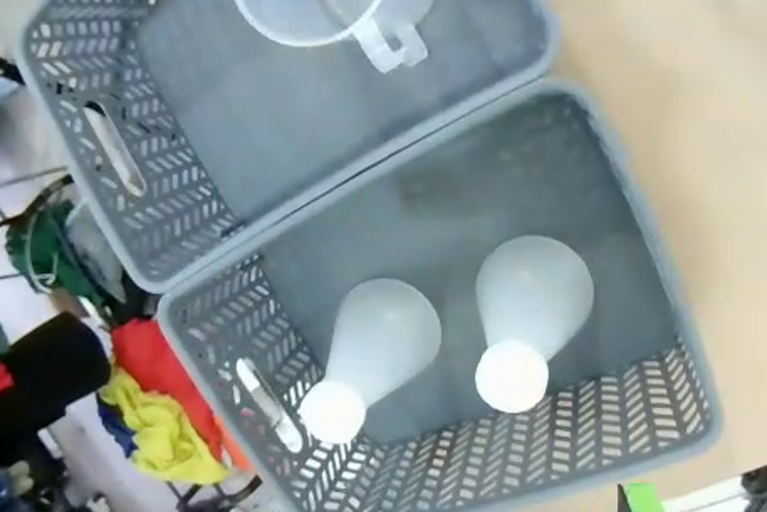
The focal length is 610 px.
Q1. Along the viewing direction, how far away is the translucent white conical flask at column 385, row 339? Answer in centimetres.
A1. 41.1 cm

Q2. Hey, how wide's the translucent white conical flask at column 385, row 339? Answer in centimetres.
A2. 5.9 cm

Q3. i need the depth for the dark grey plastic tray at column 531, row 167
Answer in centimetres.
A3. 39.9 cm

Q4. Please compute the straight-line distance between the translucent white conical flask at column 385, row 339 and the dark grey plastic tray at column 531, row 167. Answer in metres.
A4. 0.155 m

